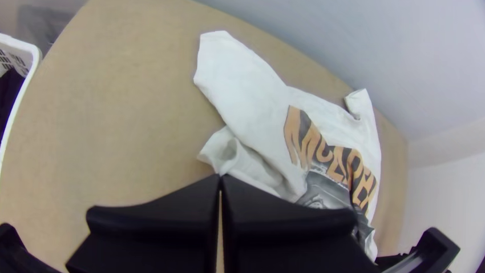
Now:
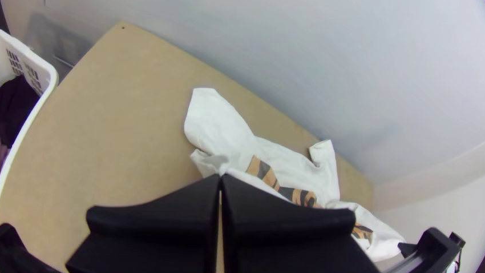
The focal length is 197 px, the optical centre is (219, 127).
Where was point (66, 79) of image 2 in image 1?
[49, 54]
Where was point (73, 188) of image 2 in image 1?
[67, 178]
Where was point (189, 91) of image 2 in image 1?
[196, 39]
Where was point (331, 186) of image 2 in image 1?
[371, 142]
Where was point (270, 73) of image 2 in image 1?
[292, 11]
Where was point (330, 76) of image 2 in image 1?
[361, 12]
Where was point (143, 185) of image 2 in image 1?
[149, 162]
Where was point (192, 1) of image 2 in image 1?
out of view
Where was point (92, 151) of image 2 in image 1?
[83, 129]
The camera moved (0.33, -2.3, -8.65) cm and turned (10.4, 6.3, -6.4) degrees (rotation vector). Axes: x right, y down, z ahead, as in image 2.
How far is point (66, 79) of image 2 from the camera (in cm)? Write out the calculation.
Match in image 1: (49, 54)
Lens distortion: too large to triangulate
Depth by eye ≈ 31.0 cm
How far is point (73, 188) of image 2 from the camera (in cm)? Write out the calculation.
Match in image 1: (67, 178)
Lens distortion: too large to triangulate
Depth by eye ≈ 26.1 cm
